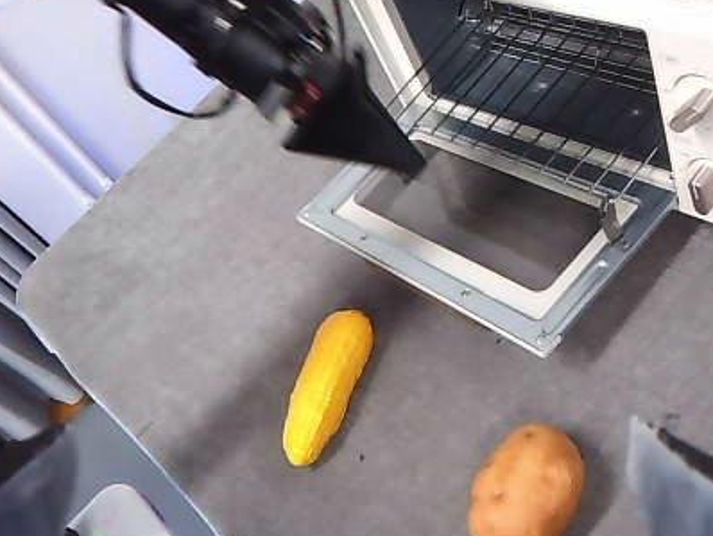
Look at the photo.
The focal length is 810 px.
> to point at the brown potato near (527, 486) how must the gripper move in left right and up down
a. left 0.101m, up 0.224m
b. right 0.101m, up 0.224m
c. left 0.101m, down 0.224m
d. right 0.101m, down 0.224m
d. right 0.101m, down 0.224m
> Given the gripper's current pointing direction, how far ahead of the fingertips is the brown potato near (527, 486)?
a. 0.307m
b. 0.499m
a. 0.307m
